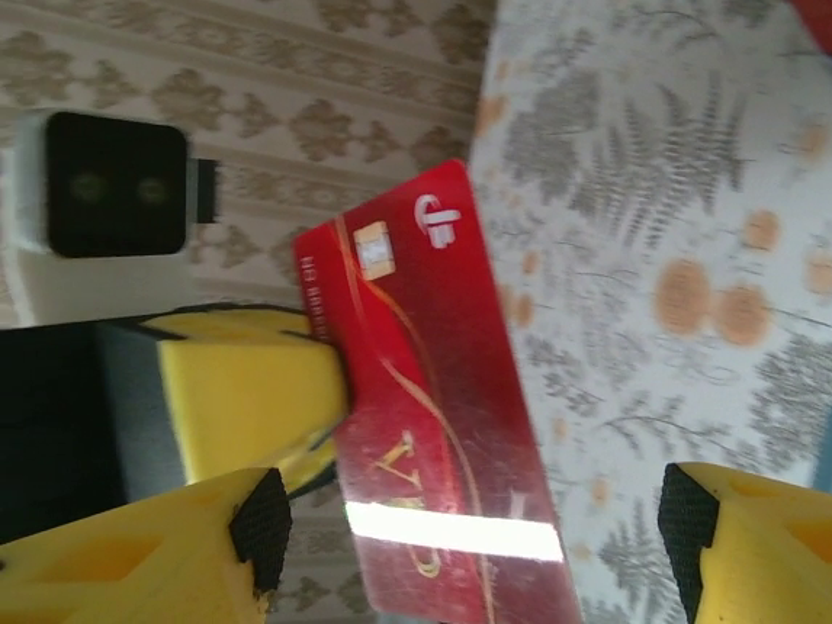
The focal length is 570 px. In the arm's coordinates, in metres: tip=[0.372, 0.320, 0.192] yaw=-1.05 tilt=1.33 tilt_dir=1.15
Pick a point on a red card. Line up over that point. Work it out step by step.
Red card: at (450, 511)
Going straight down, the gripper lands at: (520, 492)
Offset right in the image ≈ -0.018 m
Offset up in the image ≈ -0.002 m
Image right, in the arm's axes = (cos(yaw), sin(yaw)) = (cos(-1.05), sin(-1.05)) = (0.498, -0.867)
Image up, in the arm's axes = (-sin(yaw), cos(yaw)) = (0.867, 0.498)
Move = offset right × image right + offset up × image up = -0.018 × (0.498, -0.867) + (-0.002) × (0.867, 0.498) = (-0.011, 0.015) m
Target = tip + move = (0.372, 0.320) + (-0.011, 0.015) = (0.361, 0.335) m
Distance to move = √((-0.011)² + 0.015²) = 0.019 m
Lined up already (within 0.02 m)? 0.019 < 0.02, so yes
